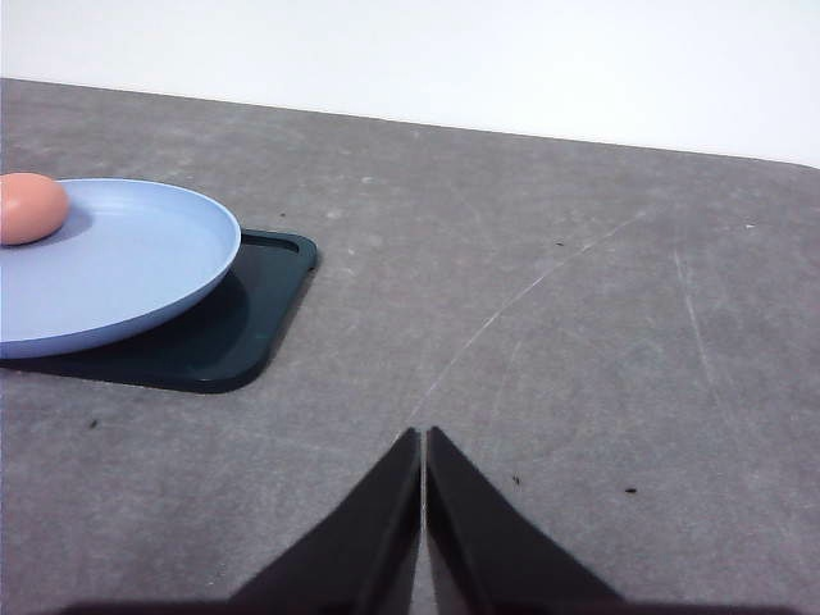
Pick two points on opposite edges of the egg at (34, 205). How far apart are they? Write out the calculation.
Actual span ≈ 4.4 cm
Endpoints: (34, 173), (34, 240)
Span in the image = 240 − 173 = 67 px
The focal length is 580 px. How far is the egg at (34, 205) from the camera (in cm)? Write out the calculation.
Depth = focal length × actual span / span in the image = 580 × 4.4 / 67 = 38.1 cm
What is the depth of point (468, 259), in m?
0.437
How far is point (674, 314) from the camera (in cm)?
39.9
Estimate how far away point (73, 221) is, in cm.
39.8
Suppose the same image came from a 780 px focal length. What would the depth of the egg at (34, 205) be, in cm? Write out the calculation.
Depth = focal length × actual span / span in the image = 780 × 4.4 / 67 = 51.2 cm
